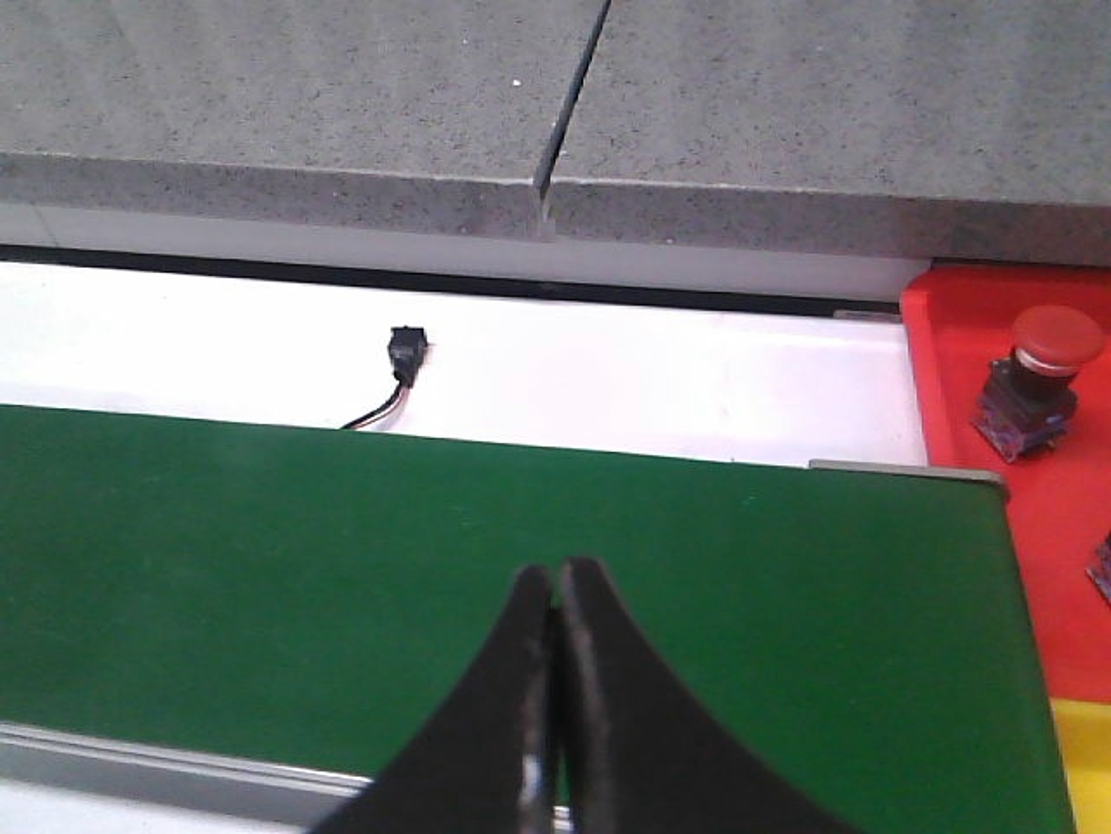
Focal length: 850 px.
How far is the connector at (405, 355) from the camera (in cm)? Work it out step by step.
True size ≈ 3.4 cm
Edges: (399, 380), (412, 327)
Size in the image = sqrt((412 - 399)^2 + (380 - 327)^2) = 55 px
Depth = focal length * true size / size in the image = 850 * 3.4 / 55 = 52.5 cm
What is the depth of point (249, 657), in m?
0.321
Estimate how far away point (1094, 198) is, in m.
0.429
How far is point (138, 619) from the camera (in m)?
0.335
